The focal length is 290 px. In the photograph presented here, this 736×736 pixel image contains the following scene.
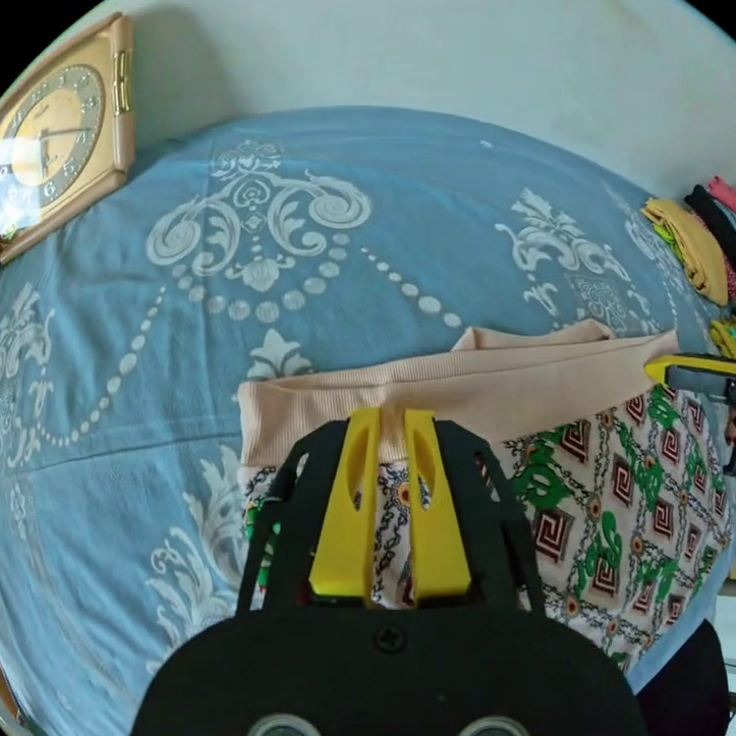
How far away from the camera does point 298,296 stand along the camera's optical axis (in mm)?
261

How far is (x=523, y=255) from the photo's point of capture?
319 millimetres

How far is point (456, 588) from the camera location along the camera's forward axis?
5.1 cm

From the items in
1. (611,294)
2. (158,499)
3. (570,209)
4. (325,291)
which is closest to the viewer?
(158,499)

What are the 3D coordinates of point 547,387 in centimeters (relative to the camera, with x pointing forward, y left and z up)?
(23.7, -16.8, -1.3)

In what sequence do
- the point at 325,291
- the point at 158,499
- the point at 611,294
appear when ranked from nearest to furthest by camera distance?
the point at 158,499
the point at 325,291
the point at 611,294

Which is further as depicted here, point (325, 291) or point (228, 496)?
point (325, 291)

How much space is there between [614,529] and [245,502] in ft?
1.143

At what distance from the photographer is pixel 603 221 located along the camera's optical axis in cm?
41.7

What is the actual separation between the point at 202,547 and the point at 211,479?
0.053m

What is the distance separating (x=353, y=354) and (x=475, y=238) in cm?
21.7

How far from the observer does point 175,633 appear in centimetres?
13.1

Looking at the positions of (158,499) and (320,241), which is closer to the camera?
(158,499)

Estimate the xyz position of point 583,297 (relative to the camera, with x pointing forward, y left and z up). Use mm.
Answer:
(309, -278, 105)

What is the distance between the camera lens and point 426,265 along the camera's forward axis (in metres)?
0.290

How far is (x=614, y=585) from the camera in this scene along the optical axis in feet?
0.532

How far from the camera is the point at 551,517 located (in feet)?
0.632

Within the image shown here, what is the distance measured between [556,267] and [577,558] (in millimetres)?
347

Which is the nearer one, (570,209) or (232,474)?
(232,474)

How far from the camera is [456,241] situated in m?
0.311

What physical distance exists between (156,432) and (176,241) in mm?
222

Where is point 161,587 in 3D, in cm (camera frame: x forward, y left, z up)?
(14.7, 17.1, -16.2)

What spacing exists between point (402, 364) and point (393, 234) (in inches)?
6.47
